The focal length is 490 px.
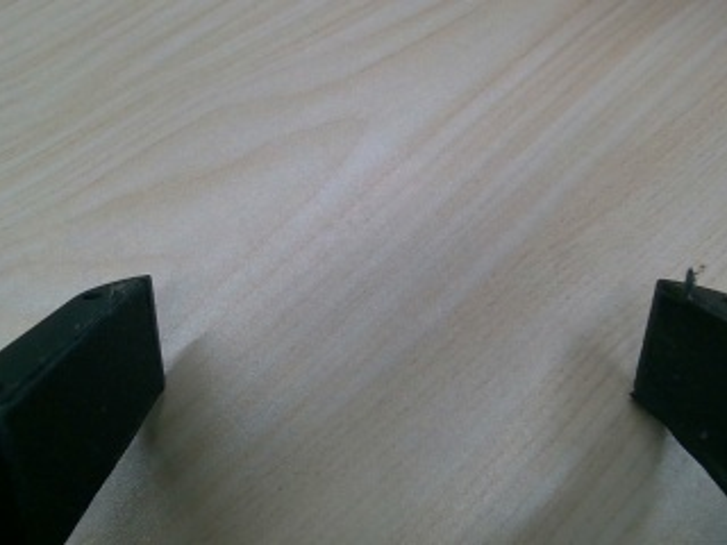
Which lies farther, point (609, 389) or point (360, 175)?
point (360, 175)

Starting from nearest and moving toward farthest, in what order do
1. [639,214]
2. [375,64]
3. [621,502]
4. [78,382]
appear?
[78,382] → [621,502] → [639,214] → [375,64]

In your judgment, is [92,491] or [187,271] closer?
[92,491]

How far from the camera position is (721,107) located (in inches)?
5.21

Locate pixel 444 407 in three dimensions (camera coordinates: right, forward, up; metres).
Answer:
(0.016, 0.099, -0.027)

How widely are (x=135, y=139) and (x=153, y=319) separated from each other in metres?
0.064

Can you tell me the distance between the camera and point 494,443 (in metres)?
0.096

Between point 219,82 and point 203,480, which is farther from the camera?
point 219,82

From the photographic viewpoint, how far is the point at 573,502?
3.61 inches

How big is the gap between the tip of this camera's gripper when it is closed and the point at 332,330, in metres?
0.017

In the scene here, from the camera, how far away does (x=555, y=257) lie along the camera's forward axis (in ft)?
0.371

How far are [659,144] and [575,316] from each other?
0.182ft

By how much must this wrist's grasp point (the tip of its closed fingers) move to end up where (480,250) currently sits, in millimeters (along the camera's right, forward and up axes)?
(19, 0, 12)

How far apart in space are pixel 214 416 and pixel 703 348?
0.084m

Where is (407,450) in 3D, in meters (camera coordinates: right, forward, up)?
(0.009, 0.095, -0.034)

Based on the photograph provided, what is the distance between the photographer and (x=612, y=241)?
0.115 m

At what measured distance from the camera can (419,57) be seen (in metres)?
0.140

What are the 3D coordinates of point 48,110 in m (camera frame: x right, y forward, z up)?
(-0.085, 0.131, 0.044)

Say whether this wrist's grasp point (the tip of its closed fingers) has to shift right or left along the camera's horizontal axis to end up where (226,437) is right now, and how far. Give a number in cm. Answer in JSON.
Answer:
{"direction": "left", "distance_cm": 3.5}

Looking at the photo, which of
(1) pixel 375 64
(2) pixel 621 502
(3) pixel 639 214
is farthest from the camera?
(1) pixel 375 64

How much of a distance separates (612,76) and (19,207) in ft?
0.522

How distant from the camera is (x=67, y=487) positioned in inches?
2.54

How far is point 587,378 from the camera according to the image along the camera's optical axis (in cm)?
10.2

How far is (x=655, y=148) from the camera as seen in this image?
0.414 feet

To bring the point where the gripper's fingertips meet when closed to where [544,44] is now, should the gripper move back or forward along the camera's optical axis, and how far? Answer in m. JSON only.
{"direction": "forward", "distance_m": 0.029}

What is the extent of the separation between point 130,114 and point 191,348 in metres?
0.070
